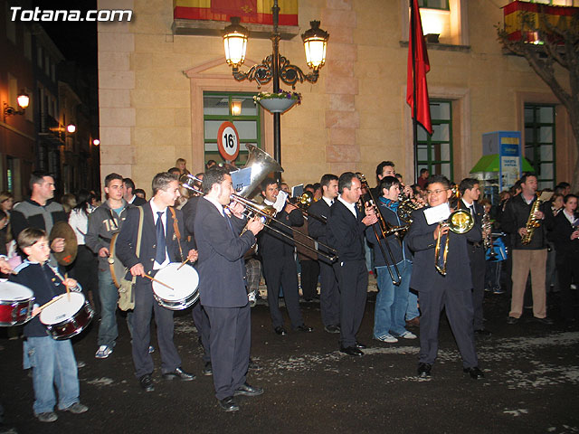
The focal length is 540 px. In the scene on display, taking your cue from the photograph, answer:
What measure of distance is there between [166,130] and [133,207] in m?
7.70

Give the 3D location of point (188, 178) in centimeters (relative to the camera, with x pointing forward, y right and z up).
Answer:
(628, -118, 45)

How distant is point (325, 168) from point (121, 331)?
25.6 ft

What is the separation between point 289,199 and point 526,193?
3.42 m

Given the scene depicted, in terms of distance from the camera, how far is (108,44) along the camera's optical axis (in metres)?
12.5

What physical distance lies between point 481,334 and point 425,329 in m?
1.93

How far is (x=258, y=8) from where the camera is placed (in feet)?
43.1

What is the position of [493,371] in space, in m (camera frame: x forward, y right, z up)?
(5.57, 2.12, -1.60)

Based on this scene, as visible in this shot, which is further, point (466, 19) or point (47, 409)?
point (466, 19)

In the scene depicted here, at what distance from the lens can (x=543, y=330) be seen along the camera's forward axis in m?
7.24

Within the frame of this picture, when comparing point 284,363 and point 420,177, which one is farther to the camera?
point 420,177

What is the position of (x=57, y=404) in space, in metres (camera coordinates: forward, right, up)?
(4.90, -2.12, -1.71)

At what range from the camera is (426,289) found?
5.46 m

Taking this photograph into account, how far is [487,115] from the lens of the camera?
51.2ft

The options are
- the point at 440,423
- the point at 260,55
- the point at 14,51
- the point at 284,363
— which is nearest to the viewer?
the point at 440,423

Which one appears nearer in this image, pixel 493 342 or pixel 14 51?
pixel 493 342

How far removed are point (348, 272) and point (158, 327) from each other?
7.40 feet

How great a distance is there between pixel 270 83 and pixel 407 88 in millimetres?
3631

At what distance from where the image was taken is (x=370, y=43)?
14.3m

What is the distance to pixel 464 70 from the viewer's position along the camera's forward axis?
15.4 m

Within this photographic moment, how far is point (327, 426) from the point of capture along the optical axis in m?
4.32

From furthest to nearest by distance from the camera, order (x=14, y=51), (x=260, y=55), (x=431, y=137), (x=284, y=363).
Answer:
(x=14, y=51) → (x=431, y=137) → (x=260, y=55) → (x=284, y=363)

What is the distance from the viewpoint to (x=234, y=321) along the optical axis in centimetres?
480
